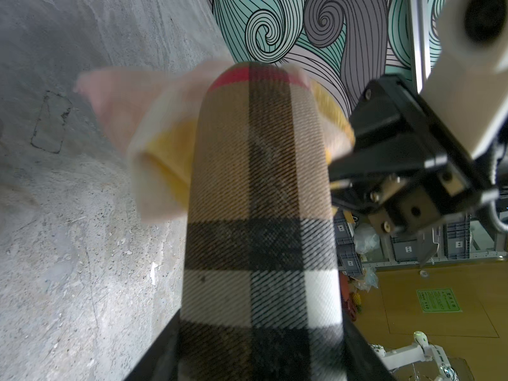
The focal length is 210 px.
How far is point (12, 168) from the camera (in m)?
0.16
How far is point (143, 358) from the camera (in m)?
0.06
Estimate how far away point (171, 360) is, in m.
0.07
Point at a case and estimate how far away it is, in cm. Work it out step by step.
Pixel: (260, 197)
Opposite edges: (187, 221), (332, 221)
Span in the image = 332 − 187 = 145 px
Physical span ≈ 6.0 cm
Distance = focal length × physical span ÷ span in the image = 210 × 6.0 ÷ 145 = 8.7 cm
